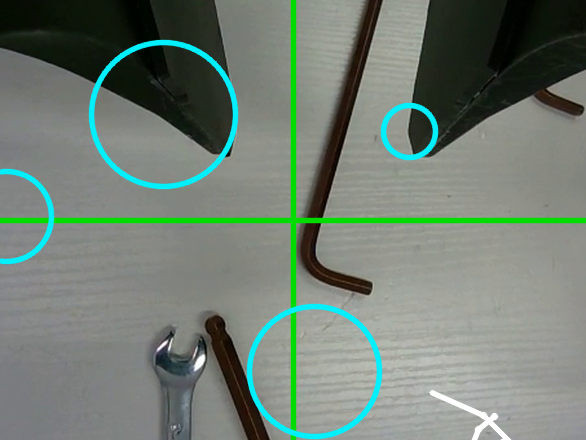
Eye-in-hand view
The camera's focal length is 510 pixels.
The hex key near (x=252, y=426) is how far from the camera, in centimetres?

Approx. 19.9 cm

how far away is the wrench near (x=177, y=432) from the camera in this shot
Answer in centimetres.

Approx. 19.8 cm

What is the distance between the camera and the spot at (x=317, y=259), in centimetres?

Approx. 21.2 cm

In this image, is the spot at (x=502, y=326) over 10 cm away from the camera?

Yes

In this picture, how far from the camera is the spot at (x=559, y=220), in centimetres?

Approx. 23.7 cm

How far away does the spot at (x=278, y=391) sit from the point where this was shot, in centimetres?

Approx. 20.7 cm

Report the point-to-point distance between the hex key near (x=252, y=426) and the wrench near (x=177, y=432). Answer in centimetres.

Approx. 2.9 cm

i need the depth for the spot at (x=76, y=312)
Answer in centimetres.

Approx. 19.6 cm

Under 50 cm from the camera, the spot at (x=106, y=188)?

Yes

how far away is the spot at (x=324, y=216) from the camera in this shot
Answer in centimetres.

Approx. 21.5 cm

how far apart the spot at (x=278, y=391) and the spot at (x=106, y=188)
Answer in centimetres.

Approx. 10.5 cm

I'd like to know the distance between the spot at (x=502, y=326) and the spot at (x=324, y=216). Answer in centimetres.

Approx. 9.7 cm

